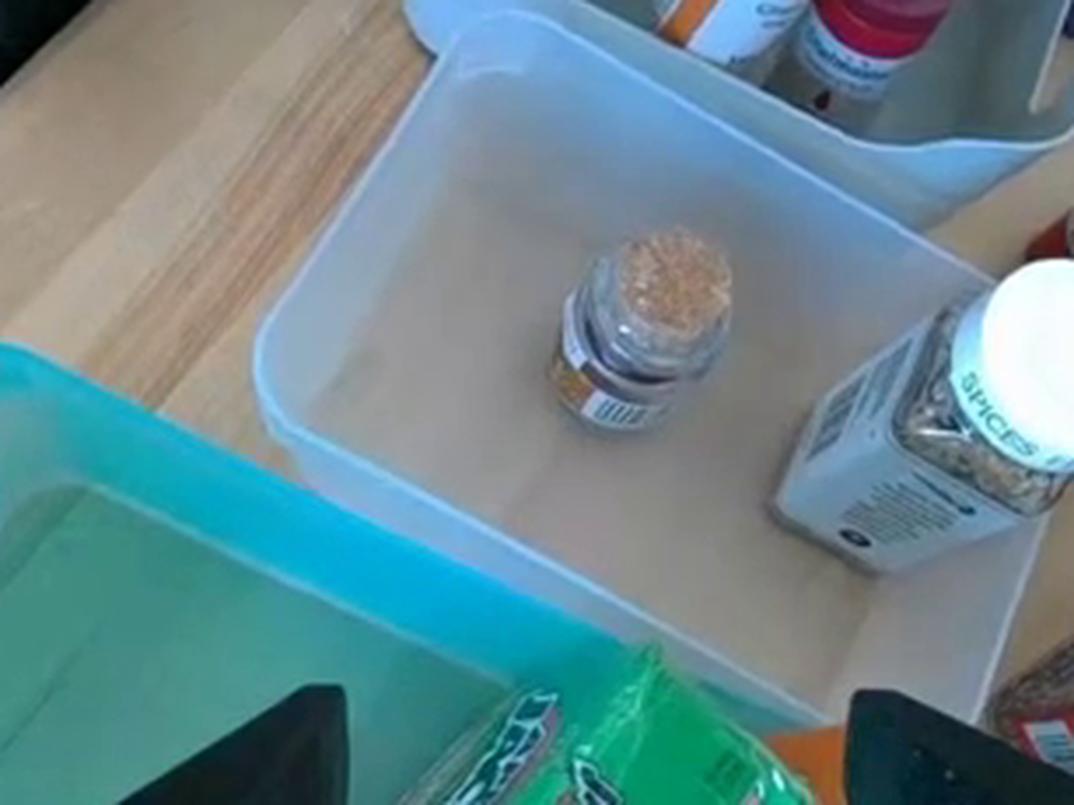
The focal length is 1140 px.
(1) Of left or right, which half of the picture contains the white-capped jar at (1009, 397)?
Solution: right
(2) Does dragging the white-capped jar at (1009, 397) leftward take it away from the middle of the image?
Solution: no
